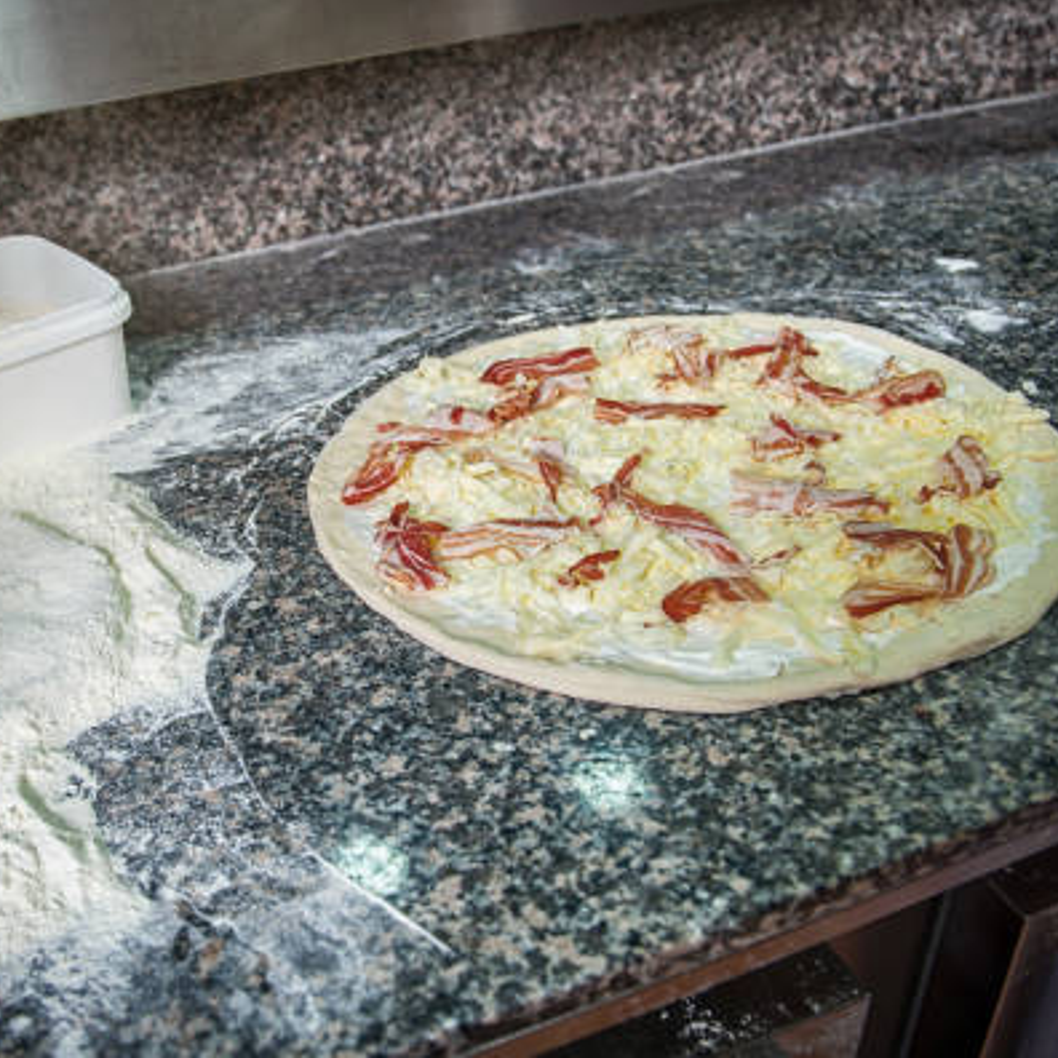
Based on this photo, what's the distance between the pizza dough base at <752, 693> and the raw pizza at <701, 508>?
They're about 15.0 centimetres apart.
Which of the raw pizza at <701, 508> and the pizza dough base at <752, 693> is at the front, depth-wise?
The pizza dough base, it seems.
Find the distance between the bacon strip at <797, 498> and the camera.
Close to 78.7 centimetres.
